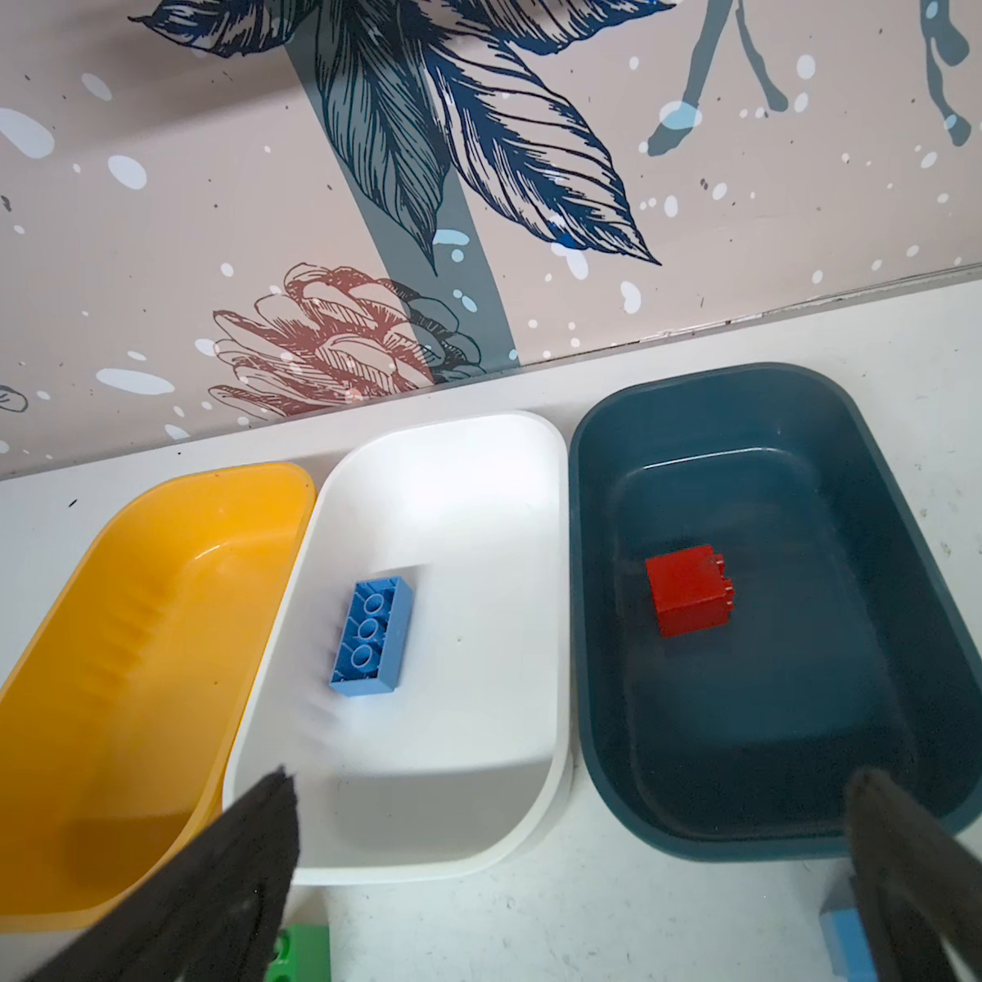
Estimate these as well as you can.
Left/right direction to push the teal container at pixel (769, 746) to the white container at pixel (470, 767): left.
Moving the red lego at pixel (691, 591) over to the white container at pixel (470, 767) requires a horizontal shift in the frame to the left.
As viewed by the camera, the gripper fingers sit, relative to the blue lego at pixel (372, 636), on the right.
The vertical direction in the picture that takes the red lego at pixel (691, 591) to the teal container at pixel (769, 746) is down.
